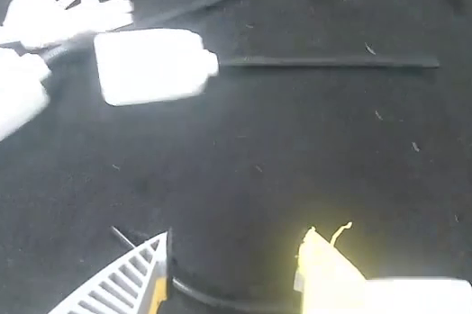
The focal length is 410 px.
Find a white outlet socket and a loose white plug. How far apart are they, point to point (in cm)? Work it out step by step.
White outlet socket: at (153, 65), depth ≈ 20.3 cm
Loose white plug: at (59, 14), depth ≈ 20.7 cm
Gap in the image plane ≈ 5.4 cm
Depth gap = 20.7 - 20.3 = 0.4 cm
Total distance = √(gap in the image plane² + depth gap²) = √(5.4² + 0.4²) = 5.4 cm
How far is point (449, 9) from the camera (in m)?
0.257
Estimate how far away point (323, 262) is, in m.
0.105
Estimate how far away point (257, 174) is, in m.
0.218
